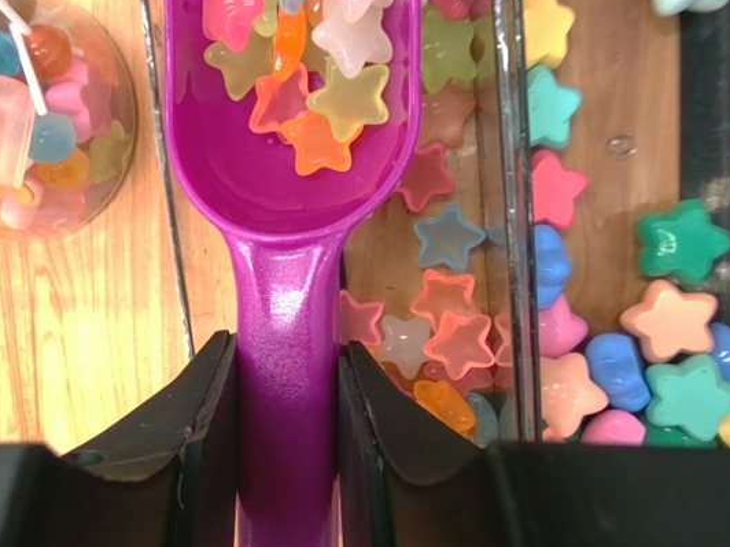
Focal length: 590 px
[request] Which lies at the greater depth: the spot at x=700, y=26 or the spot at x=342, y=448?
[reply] The spot at x=700, y=26.
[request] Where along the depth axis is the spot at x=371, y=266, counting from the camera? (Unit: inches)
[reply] Roughly 7.7 inches.
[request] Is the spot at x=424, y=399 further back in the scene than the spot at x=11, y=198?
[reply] Yep.
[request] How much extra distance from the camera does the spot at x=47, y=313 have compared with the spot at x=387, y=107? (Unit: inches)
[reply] Roughly 3.3 inches.
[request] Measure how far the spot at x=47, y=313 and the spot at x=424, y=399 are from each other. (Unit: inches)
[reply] Roughly 5.5 inches.
